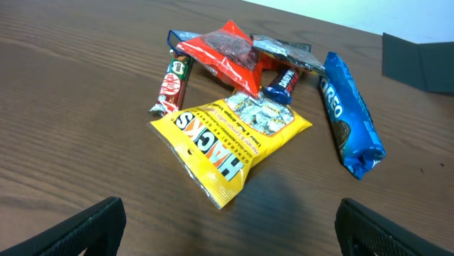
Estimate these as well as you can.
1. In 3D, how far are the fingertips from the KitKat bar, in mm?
221 mm.
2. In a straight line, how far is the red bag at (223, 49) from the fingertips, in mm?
235 mm.
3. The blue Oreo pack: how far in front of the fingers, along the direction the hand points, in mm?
176 mm.
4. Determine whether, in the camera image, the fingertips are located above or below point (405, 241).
Above.
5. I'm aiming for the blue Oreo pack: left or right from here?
Right.
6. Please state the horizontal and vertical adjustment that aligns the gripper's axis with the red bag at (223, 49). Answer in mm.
Left by 7 mm / up by 34 mm.
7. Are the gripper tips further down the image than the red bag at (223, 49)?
Yes.
